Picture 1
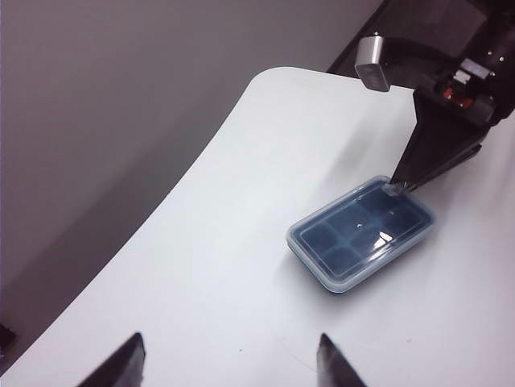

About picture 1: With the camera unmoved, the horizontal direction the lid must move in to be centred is left.
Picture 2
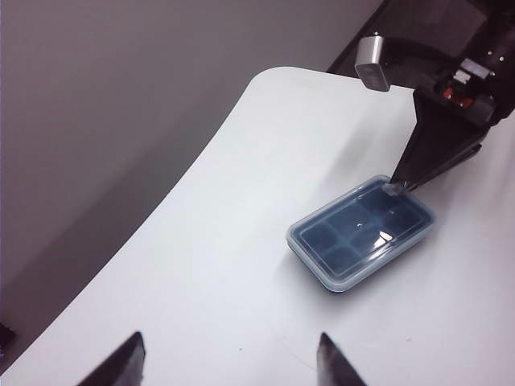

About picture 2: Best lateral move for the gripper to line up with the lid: right.
